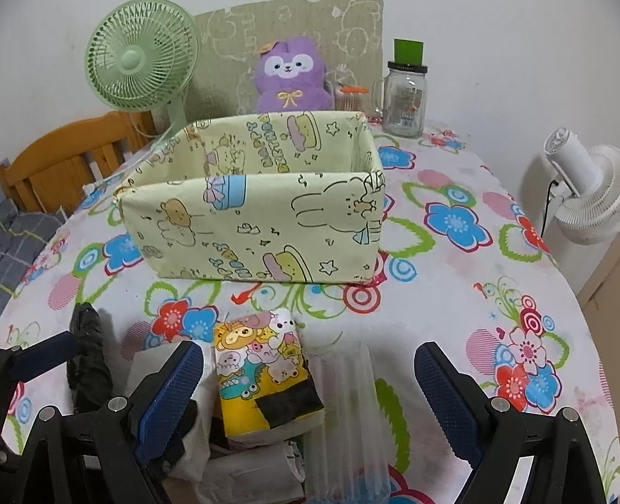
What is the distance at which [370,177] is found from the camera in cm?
15.7

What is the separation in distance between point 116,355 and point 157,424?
6.41 inches

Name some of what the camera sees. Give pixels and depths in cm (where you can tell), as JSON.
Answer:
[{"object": "clear air-cushion sleeve", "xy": [347, 430]}, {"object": "flowered tabletop", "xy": [470, 311], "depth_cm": 19.6}, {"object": "fabric bin", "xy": [256, 224], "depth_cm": 18.1}, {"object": "purple plush", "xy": [292, 77], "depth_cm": 43.7}, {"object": "cartoon tissue pack", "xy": [265, 366], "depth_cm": 14.0}]

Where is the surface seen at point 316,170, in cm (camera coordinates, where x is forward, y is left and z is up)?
(30.4, -0.8, 9.1)

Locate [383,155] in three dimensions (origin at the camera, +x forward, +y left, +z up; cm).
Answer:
(40.9, -11.3, 15.0)

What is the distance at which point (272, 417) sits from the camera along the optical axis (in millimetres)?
115

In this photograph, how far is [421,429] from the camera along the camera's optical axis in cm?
13.7

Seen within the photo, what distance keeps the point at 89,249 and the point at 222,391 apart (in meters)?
0.298

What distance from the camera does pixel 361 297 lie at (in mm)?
216

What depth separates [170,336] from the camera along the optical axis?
0.196 m

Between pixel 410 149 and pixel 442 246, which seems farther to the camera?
pixel 410 149

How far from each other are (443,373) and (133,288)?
26.5 cm

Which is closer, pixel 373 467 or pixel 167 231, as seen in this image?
pixel 373 467

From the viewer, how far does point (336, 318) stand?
8.01 inches

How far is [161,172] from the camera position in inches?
8.97

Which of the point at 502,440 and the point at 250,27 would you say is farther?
the point at 250,27

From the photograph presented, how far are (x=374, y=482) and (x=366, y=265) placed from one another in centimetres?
14.7

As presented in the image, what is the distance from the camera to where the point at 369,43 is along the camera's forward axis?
462 mm
